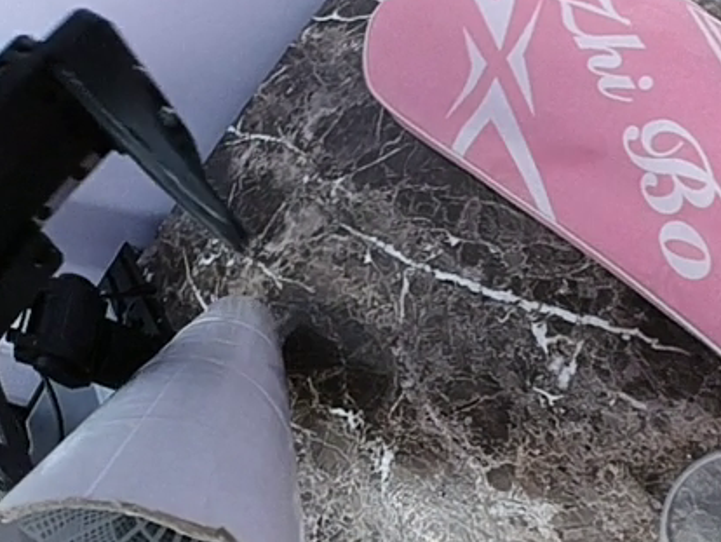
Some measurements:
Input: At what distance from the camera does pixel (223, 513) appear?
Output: About 8.5 cm.
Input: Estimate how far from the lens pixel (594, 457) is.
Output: Pixel (594, 457) sits about 28.1 cm away.
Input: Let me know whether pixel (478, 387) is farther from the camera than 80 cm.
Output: nope
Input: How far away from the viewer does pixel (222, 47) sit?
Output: Roughly 65.0 cm from the viewpoint.
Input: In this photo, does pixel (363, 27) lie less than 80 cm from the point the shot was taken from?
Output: yep
